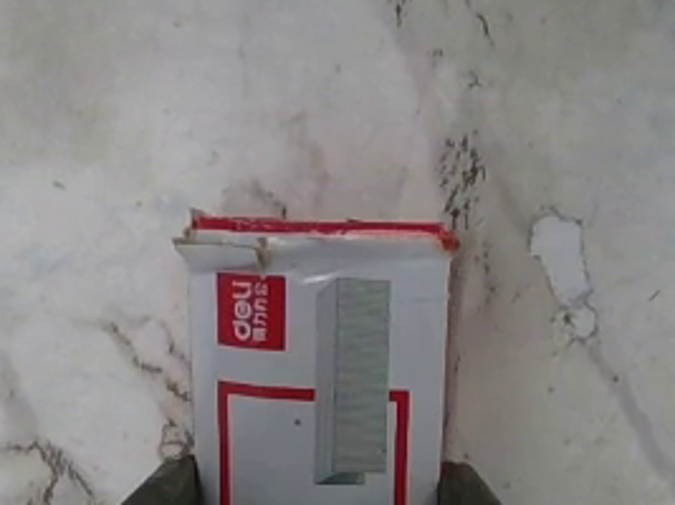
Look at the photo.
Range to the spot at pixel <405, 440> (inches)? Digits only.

5.2

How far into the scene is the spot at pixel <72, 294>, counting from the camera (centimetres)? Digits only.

15.7

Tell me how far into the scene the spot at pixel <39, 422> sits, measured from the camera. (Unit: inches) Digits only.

6.3

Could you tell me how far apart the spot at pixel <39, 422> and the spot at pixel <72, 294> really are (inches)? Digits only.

0.9

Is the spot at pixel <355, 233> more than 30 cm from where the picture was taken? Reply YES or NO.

NO

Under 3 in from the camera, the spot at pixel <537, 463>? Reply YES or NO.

NO

